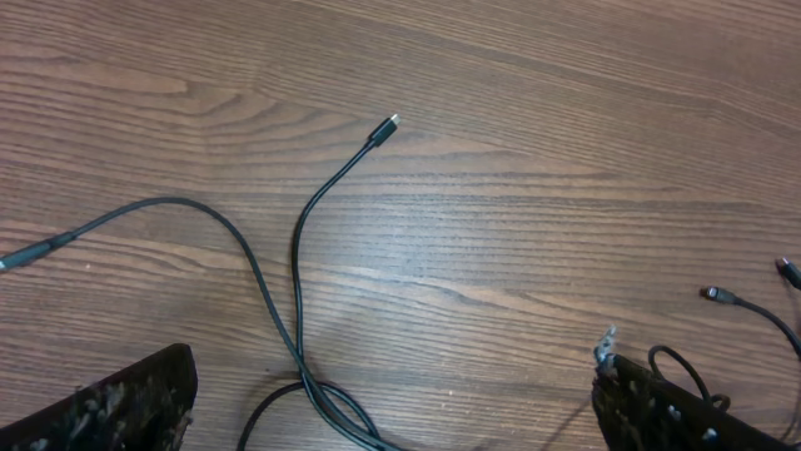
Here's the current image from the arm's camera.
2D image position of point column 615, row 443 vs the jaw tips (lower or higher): Lower.
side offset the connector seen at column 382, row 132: Left 1.6 centimetres.
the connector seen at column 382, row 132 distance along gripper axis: 26.1 centimetres.
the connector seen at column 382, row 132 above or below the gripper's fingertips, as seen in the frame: Above.
